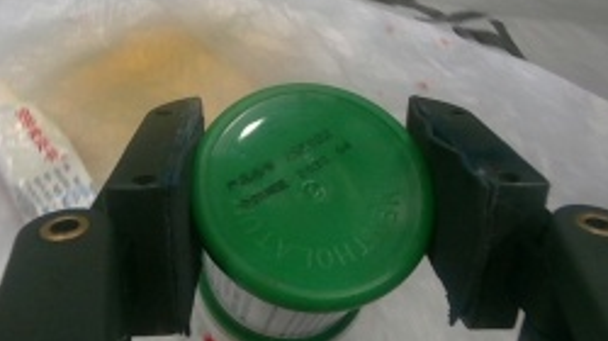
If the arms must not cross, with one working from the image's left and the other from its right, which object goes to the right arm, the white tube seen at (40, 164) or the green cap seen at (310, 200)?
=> The green cap
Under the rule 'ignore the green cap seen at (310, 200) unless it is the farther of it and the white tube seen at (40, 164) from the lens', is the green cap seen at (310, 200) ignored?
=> Yes
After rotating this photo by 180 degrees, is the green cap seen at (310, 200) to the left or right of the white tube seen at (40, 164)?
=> Left
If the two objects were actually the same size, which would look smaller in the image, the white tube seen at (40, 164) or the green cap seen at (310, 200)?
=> The white tube
